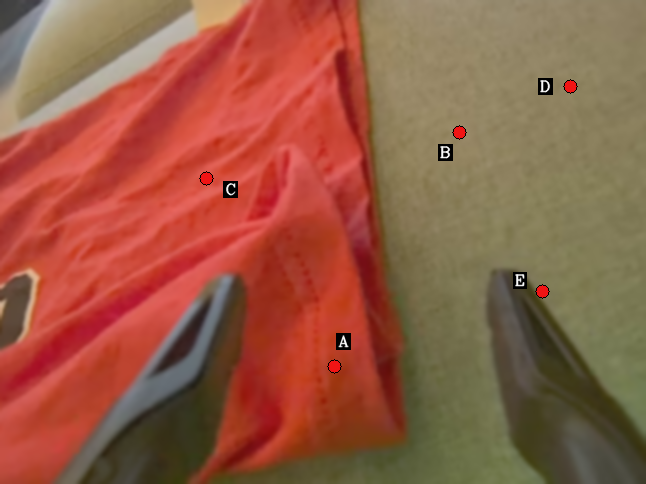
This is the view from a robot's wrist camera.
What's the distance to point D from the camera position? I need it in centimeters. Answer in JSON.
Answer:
{"answer_cm": 17.0}
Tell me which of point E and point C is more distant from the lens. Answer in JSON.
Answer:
{"answer": "point C"}
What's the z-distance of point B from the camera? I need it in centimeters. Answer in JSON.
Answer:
{"answer_cm": 18.2}
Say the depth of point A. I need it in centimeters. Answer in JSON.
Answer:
{"answer_cm": 13.4}
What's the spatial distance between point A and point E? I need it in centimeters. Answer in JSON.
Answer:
{"answer_cm": 5.2}
